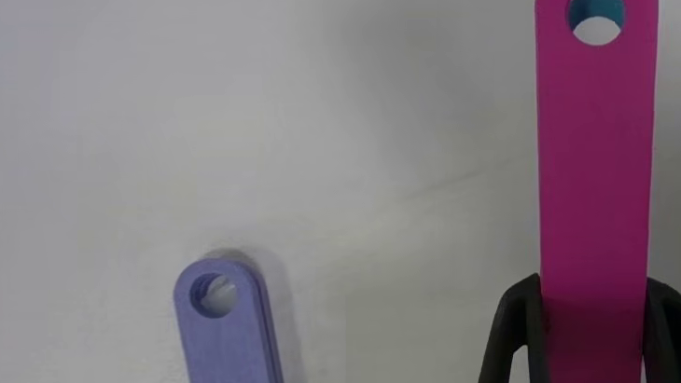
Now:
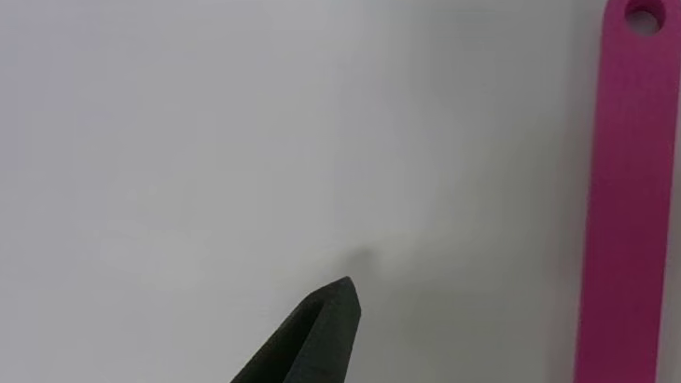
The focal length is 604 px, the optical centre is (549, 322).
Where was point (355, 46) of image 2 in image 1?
out of view
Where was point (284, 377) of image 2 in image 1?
on the gripper
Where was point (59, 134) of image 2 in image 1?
out of view
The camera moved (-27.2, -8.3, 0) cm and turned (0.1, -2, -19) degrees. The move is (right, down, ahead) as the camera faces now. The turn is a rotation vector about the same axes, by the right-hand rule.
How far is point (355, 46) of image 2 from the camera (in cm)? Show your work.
In image 1: out of view, so can't triangulate
Depth by eye: about 14.0 cm
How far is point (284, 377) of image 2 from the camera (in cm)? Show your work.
In image 1: it moves with the camera, so can't triangulate
Depth by eye: about 9.4 cm
